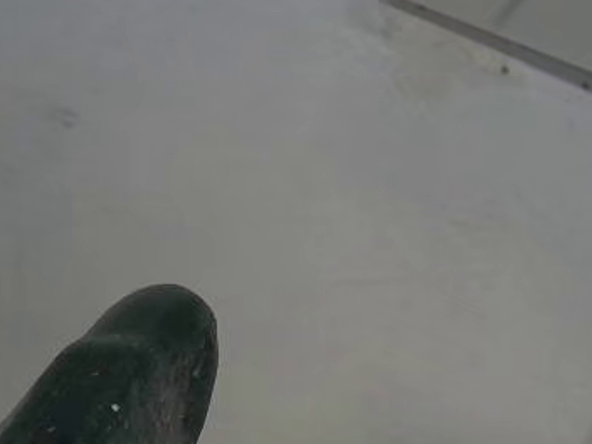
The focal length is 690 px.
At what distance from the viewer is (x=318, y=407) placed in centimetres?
59.6

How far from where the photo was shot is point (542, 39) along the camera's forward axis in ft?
1.446

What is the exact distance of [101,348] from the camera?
0.080 m

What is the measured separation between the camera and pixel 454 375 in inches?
21.79

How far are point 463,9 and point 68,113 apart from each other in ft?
0.999

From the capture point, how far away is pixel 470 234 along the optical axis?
0.505 meters

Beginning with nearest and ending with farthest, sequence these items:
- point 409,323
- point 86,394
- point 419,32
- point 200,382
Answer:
1. point 86,394
2. point 200,382
3. point 419,32
4. point 409,323

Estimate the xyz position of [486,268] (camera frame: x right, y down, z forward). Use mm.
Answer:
(147, 36, 512)

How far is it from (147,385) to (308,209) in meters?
0.456

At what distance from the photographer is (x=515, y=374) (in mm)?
539

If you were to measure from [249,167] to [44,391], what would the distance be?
0.461 meters

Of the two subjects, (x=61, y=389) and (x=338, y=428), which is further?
(x=338, y=428)

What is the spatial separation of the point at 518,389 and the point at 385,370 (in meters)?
0.112

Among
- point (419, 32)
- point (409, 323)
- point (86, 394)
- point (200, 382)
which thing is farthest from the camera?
point (409, 323)

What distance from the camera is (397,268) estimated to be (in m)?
0.530

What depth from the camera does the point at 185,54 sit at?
510mm

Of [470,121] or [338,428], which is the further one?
[338,428]

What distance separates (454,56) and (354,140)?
0.305 feet

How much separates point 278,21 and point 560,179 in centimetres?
22.7

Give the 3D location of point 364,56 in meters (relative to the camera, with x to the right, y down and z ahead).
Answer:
(0.048, -0.113, 0.477)

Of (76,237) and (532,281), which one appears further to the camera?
(76,237)

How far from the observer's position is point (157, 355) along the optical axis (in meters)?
0.081

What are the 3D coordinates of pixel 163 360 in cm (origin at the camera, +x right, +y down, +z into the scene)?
(-1.5, 1.6, 8.2)
